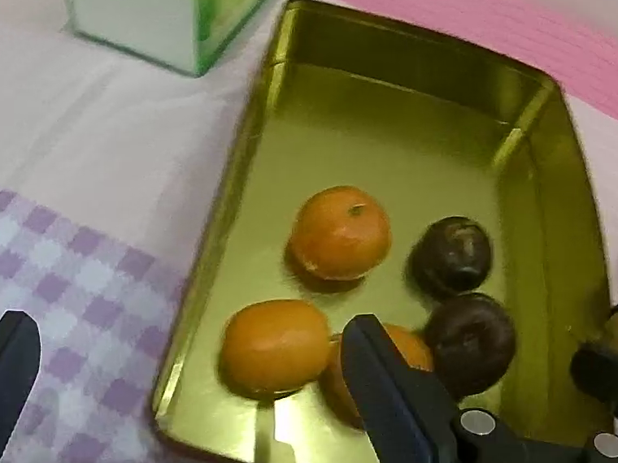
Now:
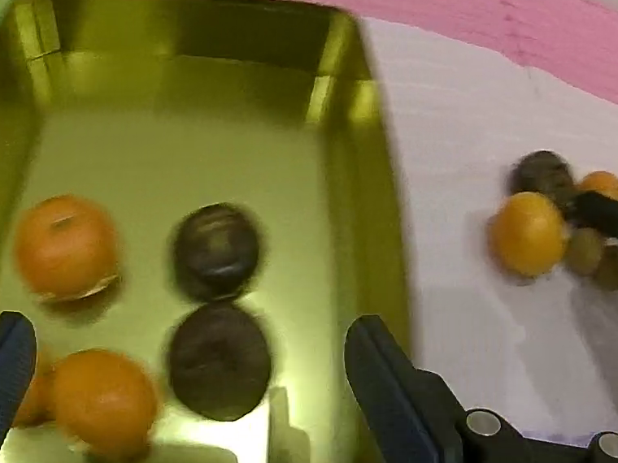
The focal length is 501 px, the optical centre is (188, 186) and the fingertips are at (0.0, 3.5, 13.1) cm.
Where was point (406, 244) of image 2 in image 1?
[608, 271]
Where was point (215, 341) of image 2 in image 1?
[476, 323]
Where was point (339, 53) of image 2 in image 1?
[538, 110]
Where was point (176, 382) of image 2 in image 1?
[435, 357]
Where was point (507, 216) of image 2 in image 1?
out of view
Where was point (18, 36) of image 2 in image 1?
[279, 40]
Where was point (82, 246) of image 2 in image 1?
[372, 232]
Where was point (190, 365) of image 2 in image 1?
[451, 342]
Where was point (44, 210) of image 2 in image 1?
[334, 196]
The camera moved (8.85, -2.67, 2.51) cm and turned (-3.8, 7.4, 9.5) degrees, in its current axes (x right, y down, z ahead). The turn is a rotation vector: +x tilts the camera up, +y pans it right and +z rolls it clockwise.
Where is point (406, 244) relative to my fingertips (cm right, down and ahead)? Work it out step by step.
Match in image 1: (608, 271)
Lens distortion: too large to triangulate
Depth by eye ≈ 15.9 cm
Right of the camera ≈ 7.5 cm
Down from the camera ≈ 2.0 cm
From the fingertips = (right, down, depth) - fingertips = (7.5, 2.0, 15.9) - (0.0, 3.5, 13.1) = (7.5, -1.5, 2.8) cm
Between the fingers? no
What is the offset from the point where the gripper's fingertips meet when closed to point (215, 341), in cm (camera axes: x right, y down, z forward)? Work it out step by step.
Match in image 1: (476, 323)
Lens distortion: too large to triangulate
Depth by eye ≈ 16.2 cm
Right of the camera ≈ 0.9 cm
Down from the camera ≈ 5.2 cm
From the fingertips = (right, down, depth) - fingertips = (0.9, 5.2, 16.2) - (0.0, 3.5, 13.1) = (0.9, 1.7, 3.1) cm
Between the fingers? no
